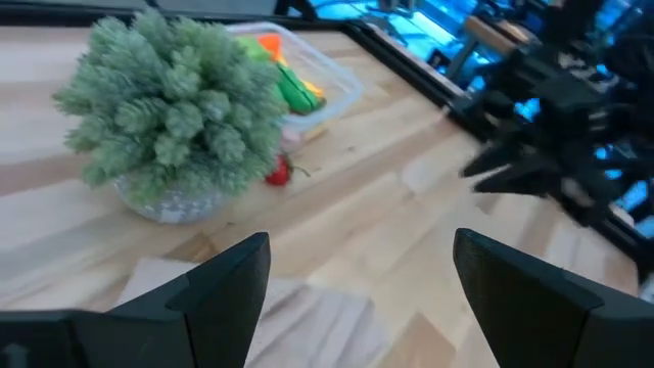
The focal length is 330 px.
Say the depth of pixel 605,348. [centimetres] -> 5.3 cm
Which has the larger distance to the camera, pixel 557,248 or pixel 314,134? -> Pixel 557,248
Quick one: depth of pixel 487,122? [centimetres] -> 42.9 cm
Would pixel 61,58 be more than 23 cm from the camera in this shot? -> Yes
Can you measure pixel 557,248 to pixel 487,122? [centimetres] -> 22.6 cm
